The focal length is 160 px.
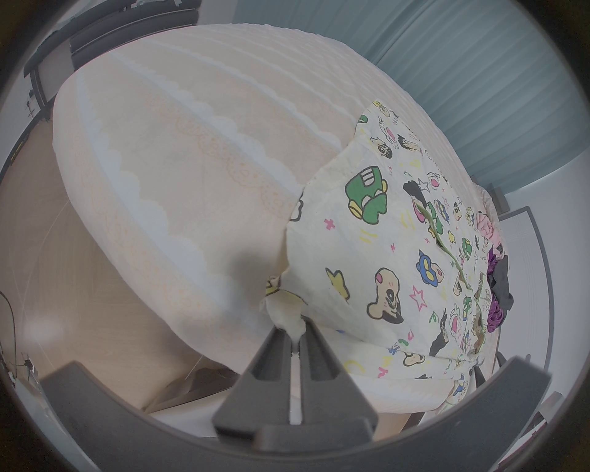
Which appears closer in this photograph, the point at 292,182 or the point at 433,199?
the point at 292,182

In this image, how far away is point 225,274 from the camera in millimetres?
78

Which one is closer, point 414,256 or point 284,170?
point 284,170

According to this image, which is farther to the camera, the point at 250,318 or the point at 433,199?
the point at 433,199

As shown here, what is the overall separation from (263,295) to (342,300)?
46mm

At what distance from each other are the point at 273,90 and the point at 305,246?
0.571ft

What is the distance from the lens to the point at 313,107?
15.2 centimetres

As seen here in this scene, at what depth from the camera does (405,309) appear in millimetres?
104

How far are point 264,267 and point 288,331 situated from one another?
3.5 centimetres

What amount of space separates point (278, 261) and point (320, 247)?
2.6 cm

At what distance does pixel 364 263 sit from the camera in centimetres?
10.2

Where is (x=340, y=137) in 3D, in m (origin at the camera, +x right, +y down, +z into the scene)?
(0.049, -0.105, 0.149)

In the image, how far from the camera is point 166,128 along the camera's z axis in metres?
0.081

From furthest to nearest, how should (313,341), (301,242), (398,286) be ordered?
1. (398,286)
2. (301,242)
3. (313,341)

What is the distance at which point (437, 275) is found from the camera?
0.143 metres

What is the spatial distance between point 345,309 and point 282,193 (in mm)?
82

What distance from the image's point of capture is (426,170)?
0.775 ft

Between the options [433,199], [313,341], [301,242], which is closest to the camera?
[313,341]

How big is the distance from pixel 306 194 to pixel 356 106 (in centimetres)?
22.9

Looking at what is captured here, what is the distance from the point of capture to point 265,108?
4.75 inches

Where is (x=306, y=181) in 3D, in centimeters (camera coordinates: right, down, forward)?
(0.9, -3.9, 11.2)

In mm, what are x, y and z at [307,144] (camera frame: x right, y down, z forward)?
(11, -79, 126)

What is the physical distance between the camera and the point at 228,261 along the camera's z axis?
0.261 feet
